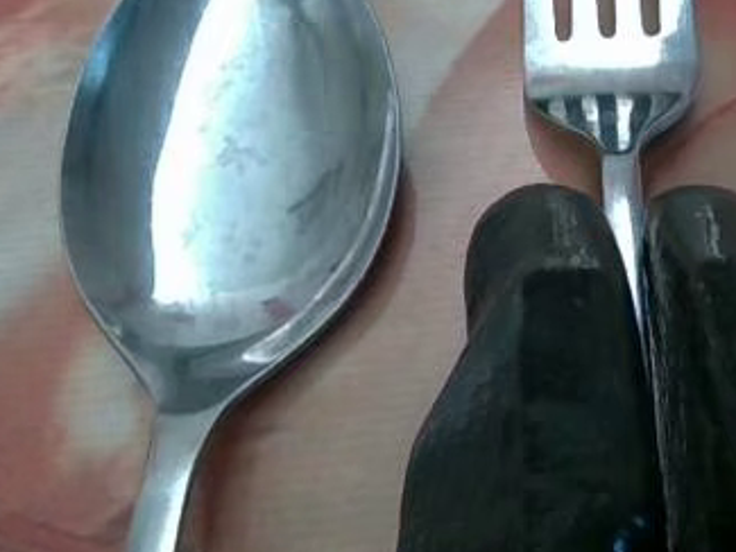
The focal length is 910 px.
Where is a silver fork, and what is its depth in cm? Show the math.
Position in the image: (619, 87)
Opposite edges: (526, 64), (698, 64)
Size in the image = 698 - 526 = 172 px
True size ≈ 2.4 cm
Depth = focal length * true size / size in the image = 910 * 2.4 / 172 = 12.7 cm
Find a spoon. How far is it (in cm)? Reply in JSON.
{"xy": [229, 150], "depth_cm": 10.8}
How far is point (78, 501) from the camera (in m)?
0.097
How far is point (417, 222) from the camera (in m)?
0.114
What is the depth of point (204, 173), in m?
0.107
